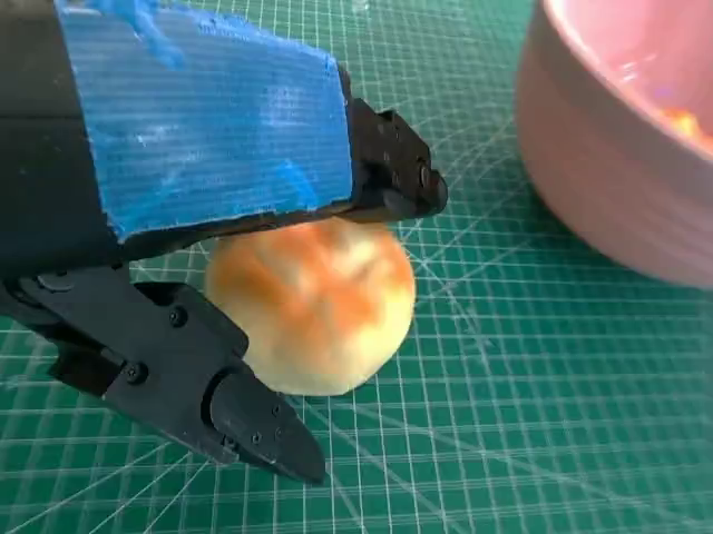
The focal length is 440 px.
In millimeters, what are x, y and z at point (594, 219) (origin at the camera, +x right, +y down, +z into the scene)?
(103, -22, 187)

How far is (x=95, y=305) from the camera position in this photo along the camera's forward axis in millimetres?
68

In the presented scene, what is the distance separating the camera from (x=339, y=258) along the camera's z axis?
13.0 cm

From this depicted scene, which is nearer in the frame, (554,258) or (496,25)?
(554,258)

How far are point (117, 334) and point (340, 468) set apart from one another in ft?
0.353

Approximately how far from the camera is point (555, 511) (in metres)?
0.157

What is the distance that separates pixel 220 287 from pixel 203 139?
0.075 metres

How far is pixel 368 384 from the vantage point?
0.566ft

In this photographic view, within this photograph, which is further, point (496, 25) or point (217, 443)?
point (496, 25)

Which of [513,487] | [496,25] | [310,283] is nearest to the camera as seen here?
[310,283]

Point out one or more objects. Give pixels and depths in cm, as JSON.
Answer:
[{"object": "bun", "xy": [318, 302], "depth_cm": 12.4}]

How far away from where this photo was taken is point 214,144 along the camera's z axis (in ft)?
0.206

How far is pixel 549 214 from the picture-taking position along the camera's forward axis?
242 mm

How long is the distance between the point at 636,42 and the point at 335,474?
28.8 cm

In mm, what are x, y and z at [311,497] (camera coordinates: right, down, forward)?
(-15, 77, 147)

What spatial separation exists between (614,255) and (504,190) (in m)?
0.070

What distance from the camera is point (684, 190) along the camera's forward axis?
0.145 metres

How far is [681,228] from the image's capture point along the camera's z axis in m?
0.158
